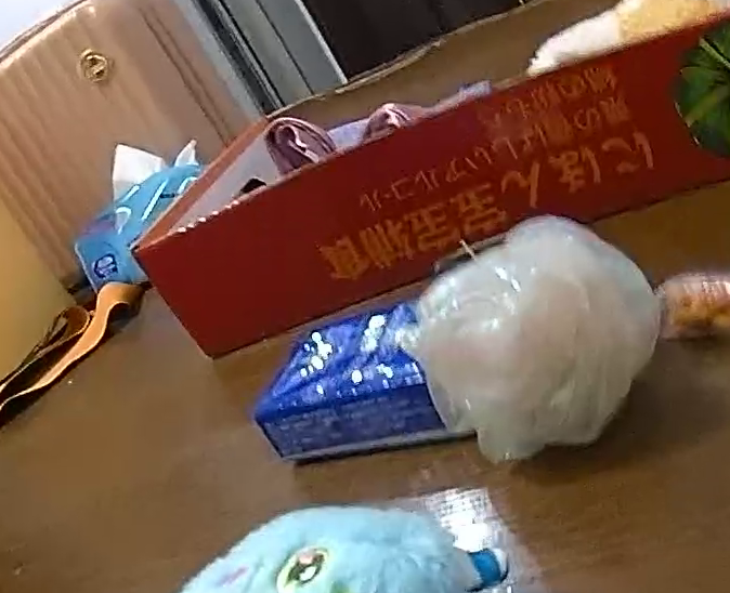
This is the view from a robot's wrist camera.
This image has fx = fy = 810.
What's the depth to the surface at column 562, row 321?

193 millimeters

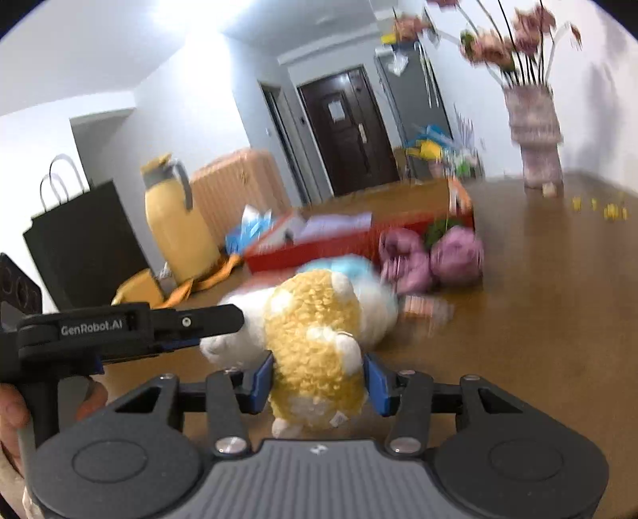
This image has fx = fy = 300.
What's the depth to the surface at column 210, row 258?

695 millimeters

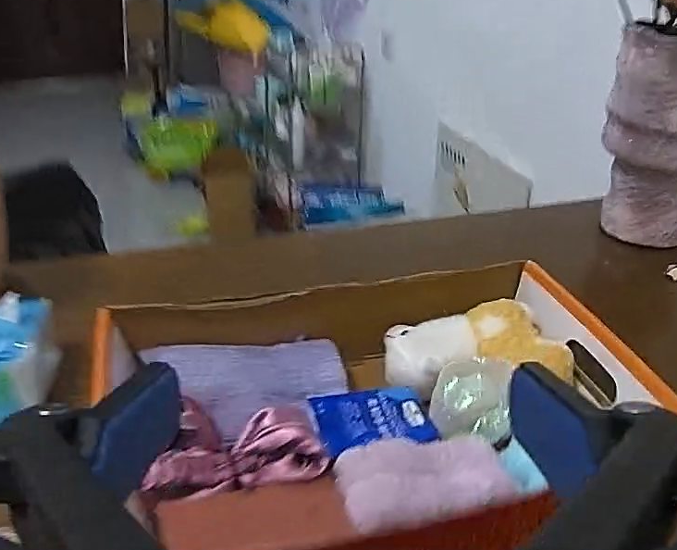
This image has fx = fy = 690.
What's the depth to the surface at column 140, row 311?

466 millimeters

